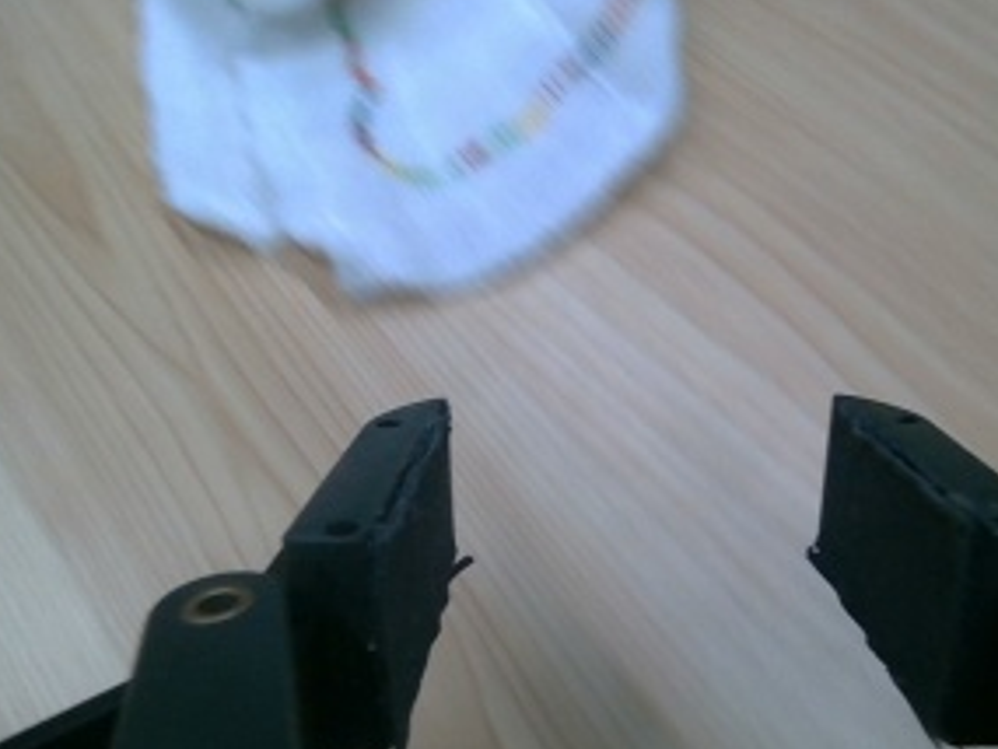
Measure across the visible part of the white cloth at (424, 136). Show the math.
Physical size ≈ 13.6 cm
Edge pixels: (155, 136), (667, 136)
Size in the image = 667 − 155 = 512 px
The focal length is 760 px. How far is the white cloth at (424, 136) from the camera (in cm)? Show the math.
Depth = focal length × physical size ÷ size in the image = 760 × 13.6 ÷ 512 = 20.2 cm
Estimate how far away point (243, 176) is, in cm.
19.0
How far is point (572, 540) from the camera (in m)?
0.152
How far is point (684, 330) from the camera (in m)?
0.181
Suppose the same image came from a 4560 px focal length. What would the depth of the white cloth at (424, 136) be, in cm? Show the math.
Depth = focal length × physical size ÷ size in the image = 4560 × 13.6 ÷ 512 = 121.1 cm
